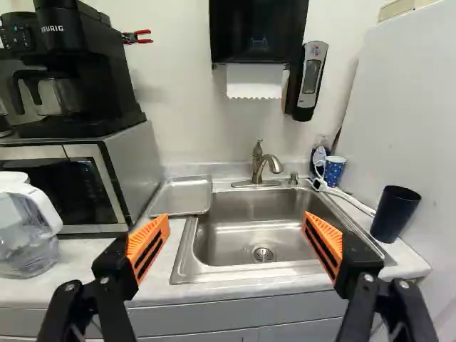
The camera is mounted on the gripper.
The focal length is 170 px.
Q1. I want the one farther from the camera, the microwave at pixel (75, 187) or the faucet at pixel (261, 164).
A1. The faucet is farther.

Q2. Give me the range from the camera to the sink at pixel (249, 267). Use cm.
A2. Roughly 46.8 cm from the viewpoint.

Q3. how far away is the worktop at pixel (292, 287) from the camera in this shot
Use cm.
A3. Close to 43.0 cm.

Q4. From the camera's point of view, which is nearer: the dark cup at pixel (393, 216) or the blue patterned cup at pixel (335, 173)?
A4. It looks like the dark cup is nearer.

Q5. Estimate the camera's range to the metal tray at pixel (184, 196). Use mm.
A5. It's roughly 782 mm from the lens.

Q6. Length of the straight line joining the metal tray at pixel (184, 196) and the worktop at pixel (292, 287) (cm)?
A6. 55.2 cm or so.

